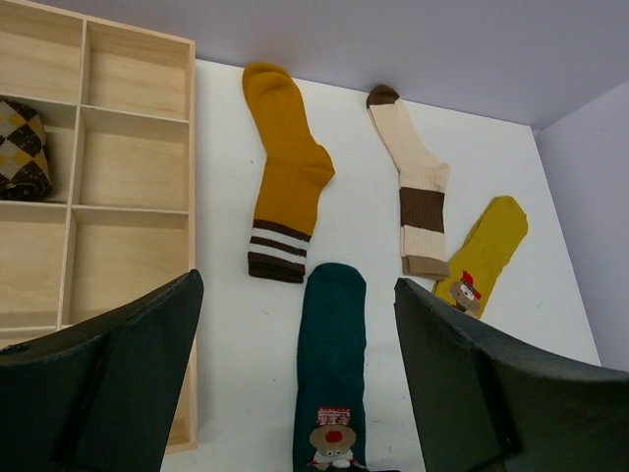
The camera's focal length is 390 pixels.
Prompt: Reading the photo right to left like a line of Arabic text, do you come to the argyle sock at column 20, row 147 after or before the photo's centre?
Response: After

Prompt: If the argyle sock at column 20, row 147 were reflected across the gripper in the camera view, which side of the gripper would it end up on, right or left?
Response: Right

